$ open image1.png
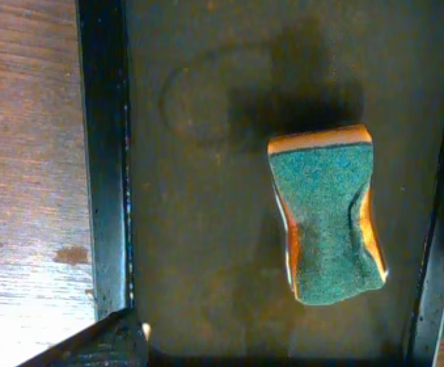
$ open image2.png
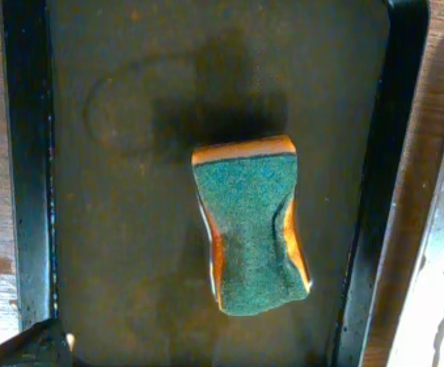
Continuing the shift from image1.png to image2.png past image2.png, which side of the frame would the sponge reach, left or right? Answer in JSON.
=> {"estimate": "left"}
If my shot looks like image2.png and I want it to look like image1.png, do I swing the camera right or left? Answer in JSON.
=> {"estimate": "left"}
